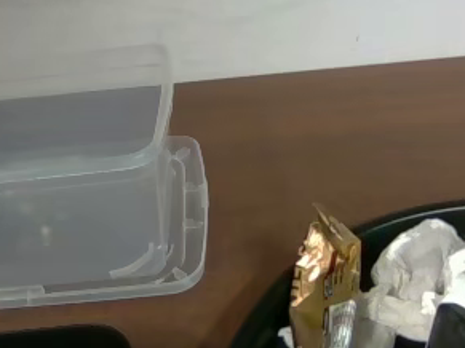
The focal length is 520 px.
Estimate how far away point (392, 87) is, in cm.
55.5
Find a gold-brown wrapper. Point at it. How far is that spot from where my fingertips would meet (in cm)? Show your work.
Where the fingertips would meet: at (177, 335), depth ≈ 9.5 cm
Gold-brown wrapper: at (328, 268), depth ≈ 27.8 cm
Forward = object depth − fingertip depth = 27.8 − 9.5 = 18.3 cm
Right of the fingertips ≈ 7.9 cm
Down from the fingertips ≈ 2.9 cm
Distance = √(forward² + right² + down²) = √(18.3² + 7.9² + 2.9²) = 20.1 cm
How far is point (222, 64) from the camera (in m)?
0.618
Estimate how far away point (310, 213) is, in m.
0.389
